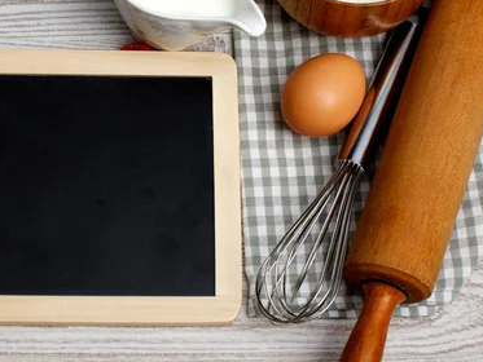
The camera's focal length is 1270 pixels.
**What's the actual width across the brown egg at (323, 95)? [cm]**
4.5

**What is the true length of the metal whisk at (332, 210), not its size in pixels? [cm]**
20.3

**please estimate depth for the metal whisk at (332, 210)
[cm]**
76.7

